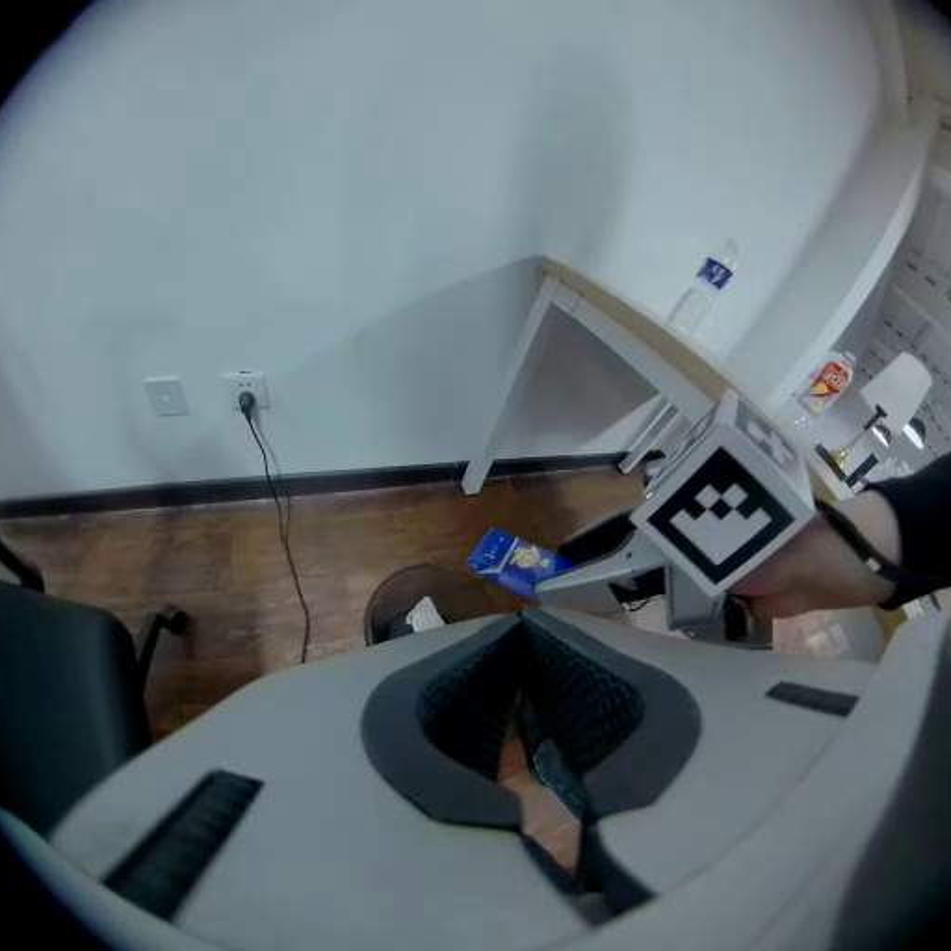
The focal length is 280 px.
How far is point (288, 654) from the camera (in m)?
0.452
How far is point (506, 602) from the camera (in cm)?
76.0
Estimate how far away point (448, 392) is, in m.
0.679
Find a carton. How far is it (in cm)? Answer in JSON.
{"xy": [515, 556], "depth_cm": 23.5}
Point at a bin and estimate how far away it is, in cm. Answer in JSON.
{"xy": [405, 602], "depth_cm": 64.1}
